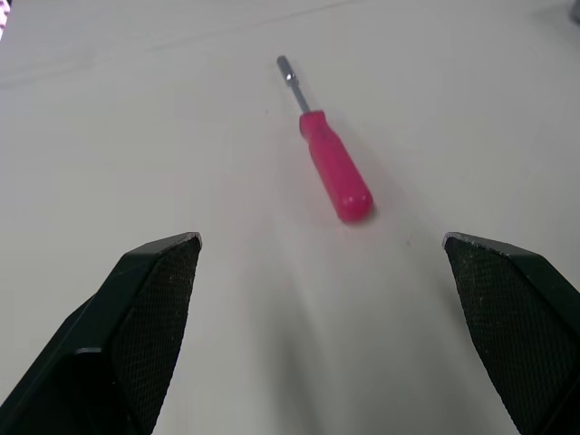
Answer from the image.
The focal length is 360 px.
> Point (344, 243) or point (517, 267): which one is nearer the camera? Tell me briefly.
Point (517, 267) is nearer.
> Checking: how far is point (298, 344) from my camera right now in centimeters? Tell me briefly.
It's 16.1 cm away.
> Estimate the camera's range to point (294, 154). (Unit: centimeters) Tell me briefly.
About 23.2 cm.
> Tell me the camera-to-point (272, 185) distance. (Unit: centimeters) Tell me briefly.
I'd say 21.8 cm.
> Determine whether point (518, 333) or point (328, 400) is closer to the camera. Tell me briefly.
The nearer one is point (518, 333).
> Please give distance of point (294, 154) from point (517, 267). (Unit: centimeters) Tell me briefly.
Roughly 17.4 cm in a straight line.
